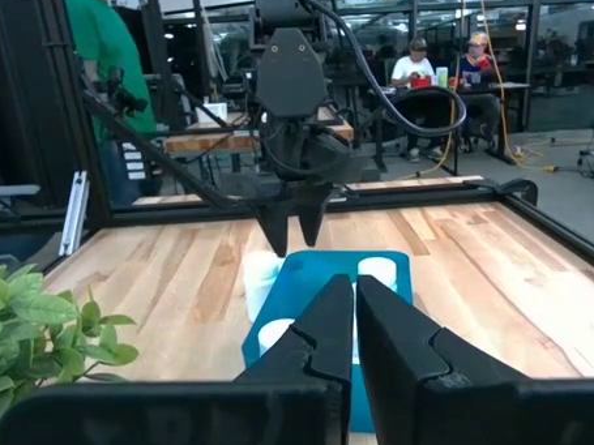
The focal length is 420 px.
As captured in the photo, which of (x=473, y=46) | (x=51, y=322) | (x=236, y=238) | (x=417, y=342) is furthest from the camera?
(x=473, y=46)

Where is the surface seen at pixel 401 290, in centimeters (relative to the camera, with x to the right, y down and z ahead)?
(9.8, 6.3, 39.2)

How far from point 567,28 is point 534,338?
5017 mm

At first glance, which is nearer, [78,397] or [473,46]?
[78,397]

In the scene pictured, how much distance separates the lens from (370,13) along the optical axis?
4299 millimetres

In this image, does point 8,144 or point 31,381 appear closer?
point 31,381

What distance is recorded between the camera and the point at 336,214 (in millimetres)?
771

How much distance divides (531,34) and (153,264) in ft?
16.116

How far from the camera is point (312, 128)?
1.462 ft

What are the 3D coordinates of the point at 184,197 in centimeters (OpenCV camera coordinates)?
(-22.5, -5.0, 87.1)

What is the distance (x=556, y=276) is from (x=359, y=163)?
283 mm

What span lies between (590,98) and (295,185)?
17.234 feet

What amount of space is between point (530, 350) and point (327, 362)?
1.273 feet

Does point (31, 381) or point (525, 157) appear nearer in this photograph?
point (31, 381)

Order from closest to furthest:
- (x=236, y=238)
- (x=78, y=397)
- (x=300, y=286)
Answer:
(x=78, y=397) → (x=300, y=286) → (x=236, y=238)

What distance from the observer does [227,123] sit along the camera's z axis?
71.79 inches

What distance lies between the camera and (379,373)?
0.078 meters

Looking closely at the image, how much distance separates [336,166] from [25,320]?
30.6 centimetres

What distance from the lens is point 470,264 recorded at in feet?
1.784

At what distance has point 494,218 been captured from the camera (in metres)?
0.685

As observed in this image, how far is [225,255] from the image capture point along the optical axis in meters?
0.636

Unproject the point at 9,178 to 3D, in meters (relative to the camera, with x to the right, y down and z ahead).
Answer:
(-2.412, -0.374, 3.680)

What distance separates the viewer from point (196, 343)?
0.433 m
